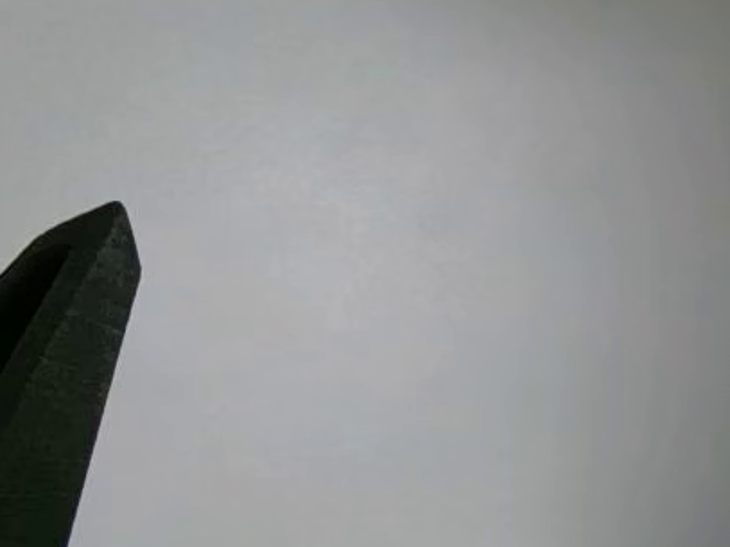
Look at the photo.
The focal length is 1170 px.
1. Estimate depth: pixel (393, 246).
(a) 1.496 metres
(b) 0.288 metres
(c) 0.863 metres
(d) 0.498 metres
(b) 0.288 metres
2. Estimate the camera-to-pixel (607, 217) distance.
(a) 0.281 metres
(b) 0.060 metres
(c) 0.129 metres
(a) 0.281 metres
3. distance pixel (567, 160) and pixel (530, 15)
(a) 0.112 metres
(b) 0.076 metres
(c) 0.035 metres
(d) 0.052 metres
(c) 0.035 metres
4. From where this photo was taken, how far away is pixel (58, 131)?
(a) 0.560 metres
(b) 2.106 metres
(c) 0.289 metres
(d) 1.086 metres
(c) 0.289 metres
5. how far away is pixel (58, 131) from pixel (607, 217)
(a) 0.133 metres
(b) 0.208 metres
(a) 0.133 metres
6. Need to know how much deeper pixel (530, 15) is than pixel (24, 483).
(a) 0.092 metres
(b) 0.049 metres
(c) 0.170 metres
(c) 0.170 metres
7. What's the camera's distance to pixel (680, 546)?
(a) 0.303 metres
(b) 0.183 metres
(a) 0.303 metres
